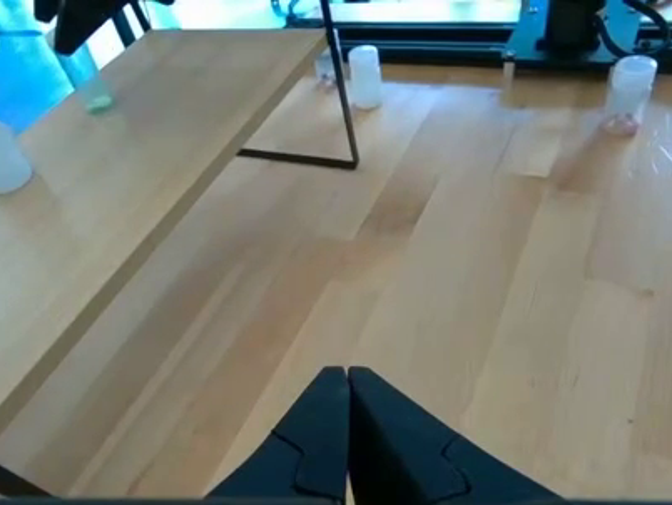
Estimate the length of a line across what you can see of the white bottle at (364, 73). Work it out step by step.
Real span ≈ 6.6 cm
Edge pixels: (363, 45), (366, 107)
Span in pixels = √((366 - 363)² + (107 - 45)²) = 62 px
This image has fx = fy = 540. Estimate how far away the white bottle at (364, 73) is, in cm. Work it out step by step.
Distance from the camera = focal length · real span / span in pixels = 540 · 6.6 / 62 = 57.5 cm
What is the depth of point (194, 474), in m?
0.374
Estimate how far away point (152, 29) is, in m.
0.535
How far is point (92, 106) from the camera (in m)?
0.441
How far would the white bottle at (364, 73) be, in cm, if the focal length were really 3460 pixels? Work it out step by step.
Distance from the camera = focal length · real span / span in pixels = 3460 · 6.6 / 62 = 368.3 cm
